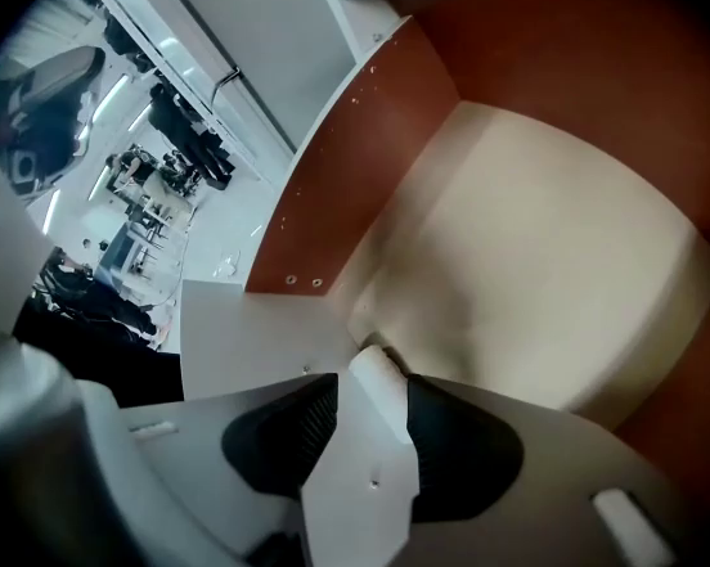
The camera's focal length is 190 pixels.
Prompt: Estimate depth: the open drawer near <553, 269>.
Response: 9.3 centimetres from the camera.

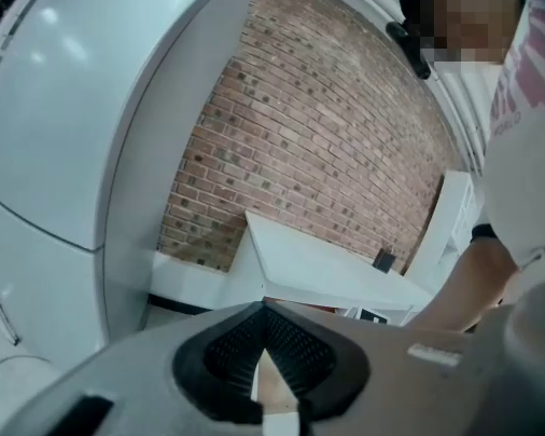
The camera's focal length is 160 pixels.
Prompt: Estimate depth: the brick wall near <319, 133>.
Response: 86.8 centimetres from the camera.

